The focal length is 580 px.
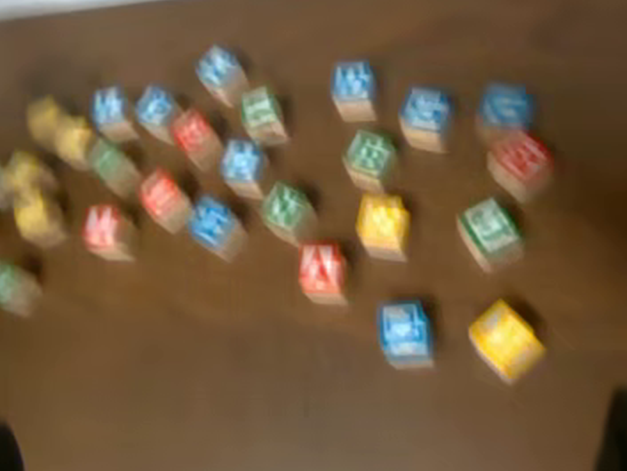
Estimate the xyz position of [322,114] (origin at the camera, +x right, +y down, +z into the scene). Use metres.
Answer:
(0.007, -0.107, 0.513)

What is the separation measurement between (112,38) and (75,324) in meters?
0.319

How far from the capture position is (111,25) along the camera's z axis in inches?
24.86

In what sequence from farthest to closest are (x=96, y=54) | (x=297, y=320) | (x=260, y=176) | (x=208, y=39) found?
(x=96, y=54) → (x=208, y=39) → (x=260, y=176) → (x=297, y=320)

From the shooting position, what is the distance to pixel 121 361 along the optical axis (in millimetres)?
475

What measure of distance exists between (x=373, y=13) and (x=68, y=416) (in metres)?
0.447

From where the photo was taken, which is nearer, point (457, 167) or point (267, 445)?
point (267, 445)

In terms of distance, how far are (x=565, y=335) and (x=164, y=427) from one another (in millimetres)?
303

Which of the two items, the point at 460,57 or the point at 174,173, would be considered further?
the point at 174,173

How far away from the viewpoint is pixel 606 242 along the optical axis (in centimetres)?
41.0

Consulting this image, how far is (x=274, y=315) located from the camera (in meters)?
0.454

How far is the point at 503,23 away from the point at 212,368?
1.237 ft

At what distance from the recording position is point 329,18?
55.1cm

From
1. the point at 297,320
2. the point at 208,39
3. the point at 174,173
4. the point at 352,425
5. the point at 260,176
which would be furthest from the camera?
the point at 208,39

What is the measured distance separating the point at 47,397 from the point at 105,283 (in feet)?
0.352

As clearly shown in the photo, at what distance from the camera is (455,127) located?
474mm

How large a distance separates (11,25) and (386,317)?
1.927ft

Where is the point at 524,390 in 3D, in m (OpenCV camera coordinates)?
(0.141, 0.103, 0.388)

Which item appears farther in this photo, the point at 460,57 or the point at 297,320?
the point at 460,57

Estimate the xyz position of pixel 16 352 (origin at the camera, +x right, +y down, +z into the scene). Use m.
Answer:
(-0.267, 0.105, 0.506)

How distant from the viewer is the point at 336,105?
1.595 ft

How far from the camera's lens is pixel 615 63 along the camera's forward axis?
0.458 metres

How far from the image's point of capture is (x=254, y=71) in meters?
0.551
